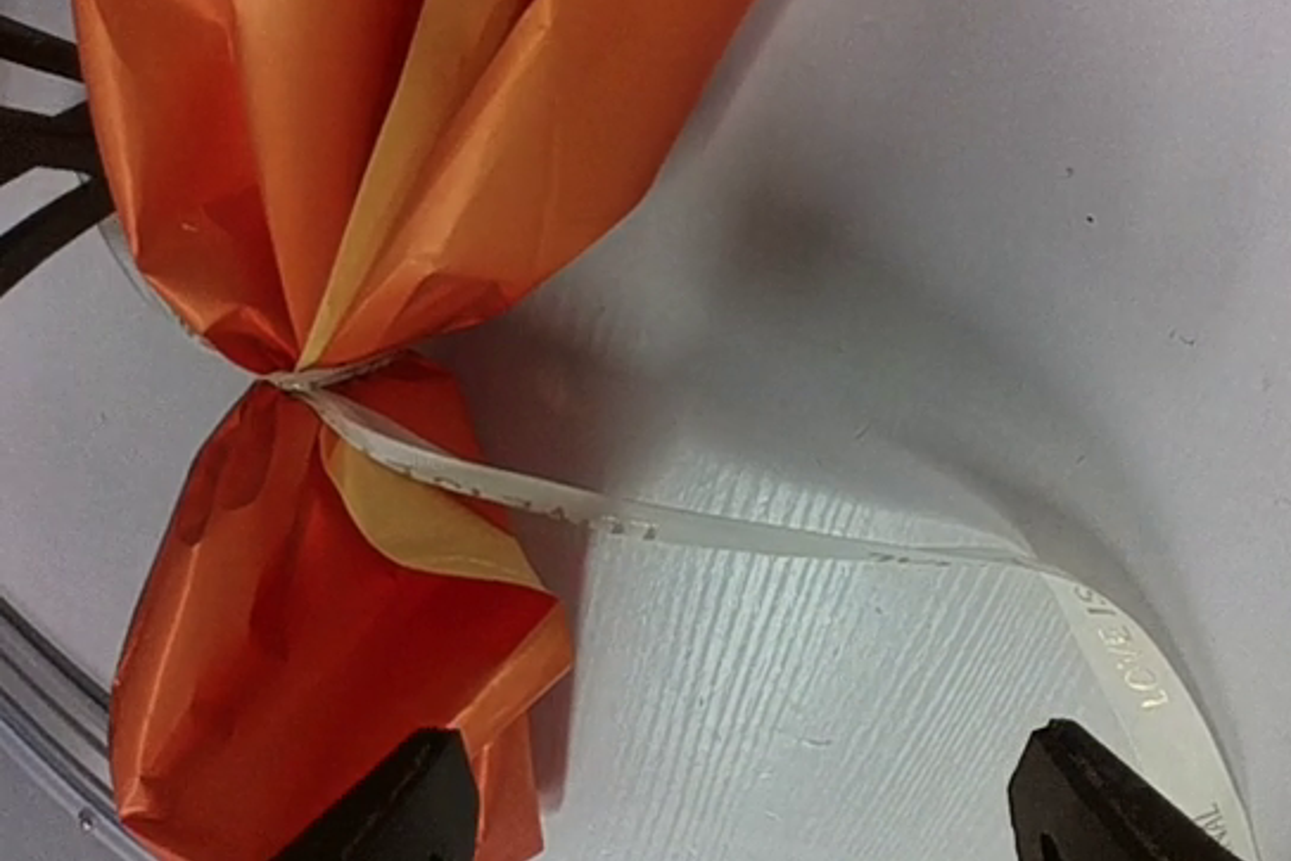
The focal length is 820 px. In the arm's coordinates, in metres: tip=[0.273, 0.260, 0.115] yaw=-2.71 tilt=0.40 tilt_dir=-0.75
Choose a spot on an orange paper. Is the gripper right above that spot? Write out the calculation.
Orange paper: at (404, 41)
Where the gripper would land: (823, 517)
Gap right in the image: about -0.062 m
Gap up in the image: about 0.102 m
Image right, in the arm's axes = (cos(yaw), sin(yaw)) = (cos(-2.71), sin(-2.71)) = (-0.908, -0.418)
Image up, in the arm's axes = (-sin(yaw), cos(yaw)) = (0.418, -0.908)
Move = gap right * image right + gap up * image up = -0.062 * (-0.908, -0.418) + 0.102 * (0.418, -0.908) = (0.099, -0.067) m
Target = tip + move = (0.273, 0.260) + (0.099, -0.067) = (0.372, 0.193) m
Length of the move = sqrt(0.099^2 + (-0.067)^2) = 0.120 m
Lined up (within 0.02 m)? 0.120 >= 0.02, so no
